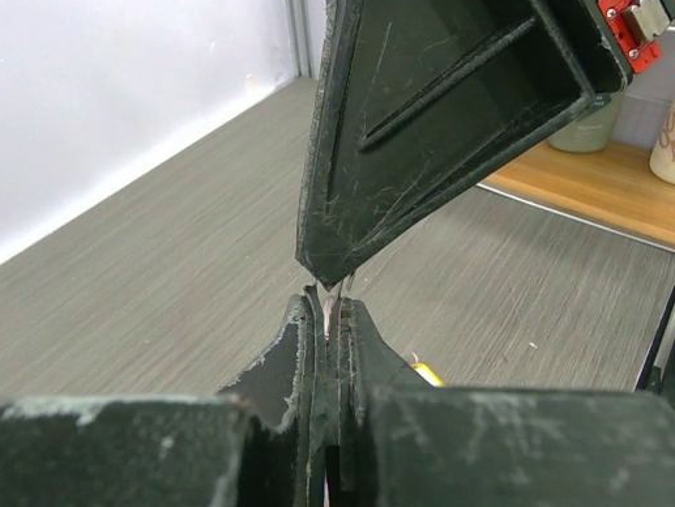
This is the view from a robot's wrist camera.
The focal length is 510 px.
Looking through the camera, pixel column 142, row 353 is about five hundred forty-two millimetres away.
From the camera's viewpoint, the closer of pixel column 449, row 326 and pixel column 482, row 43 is pixel column 482, row 43.
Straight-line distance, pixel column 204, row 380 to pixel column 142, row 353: eighty-one millimetres.
